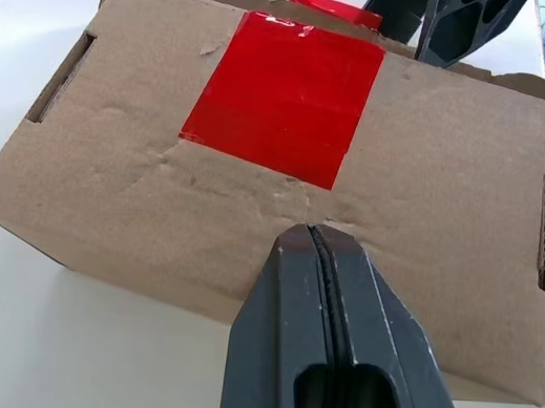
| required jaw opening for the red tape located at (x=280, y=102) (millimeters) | 44 |
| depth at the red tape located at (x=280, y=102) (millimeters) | 119 |
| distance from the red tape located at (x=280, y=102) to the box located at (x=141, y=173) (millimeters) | 44 |
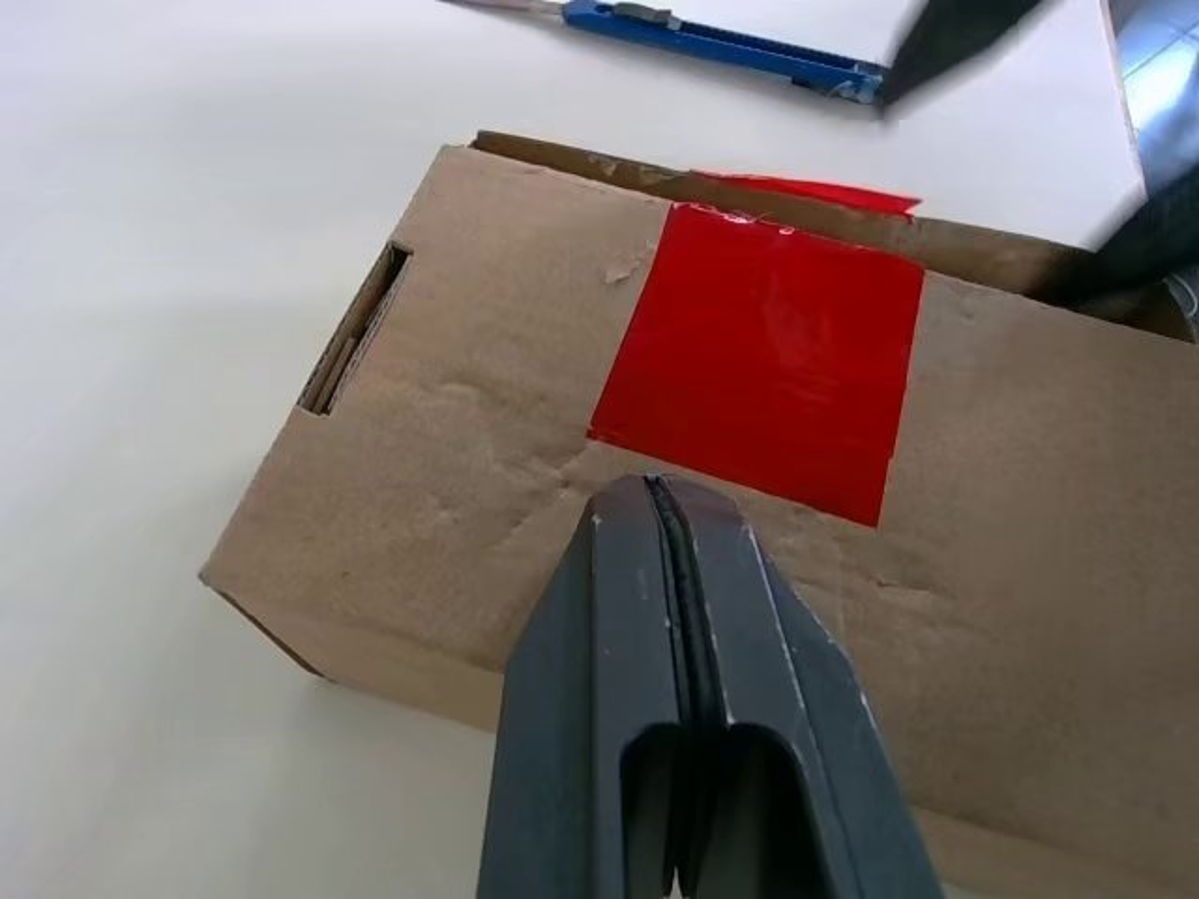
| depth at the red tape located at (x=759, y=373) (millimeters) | 110 |
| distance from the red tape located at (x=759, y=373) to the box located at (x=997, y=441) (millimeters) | 36 |
